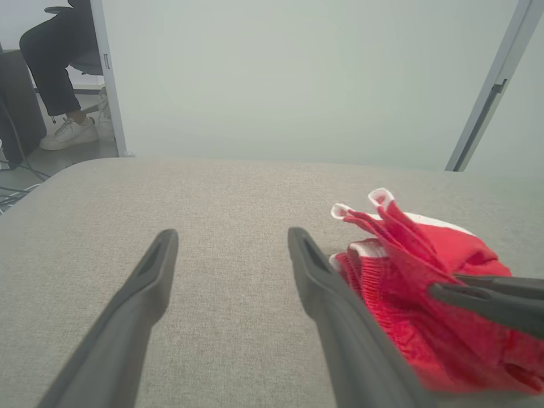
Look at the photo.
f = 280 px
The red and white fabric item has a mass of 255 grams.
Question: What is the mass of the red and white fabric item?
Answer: The red and white fabric item has a mass of 255 grams.

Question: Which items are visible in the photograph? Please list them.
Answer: Gripper fingers, red and white fabric, grey surface, pale panels, seated person, chair

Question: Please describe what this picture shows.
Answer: A bunched red and white cloth item lies on a flat grey surface near dark gripper fingers, with pale panels and a partly visible seated person in the background.

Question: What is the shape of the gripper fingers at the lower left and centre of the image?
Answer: Long and narrow with rounded tips

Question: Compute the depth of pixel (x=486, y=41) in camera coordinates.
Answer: approx. 29.0 inches

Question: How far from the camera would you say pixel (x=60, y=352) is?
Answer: approx. 7.4 inches

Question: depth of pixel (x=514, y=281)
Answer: approx. 6.5 inches

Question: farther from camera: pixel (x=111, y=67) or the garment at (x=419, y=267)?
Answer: pixel (x=111, y=67)

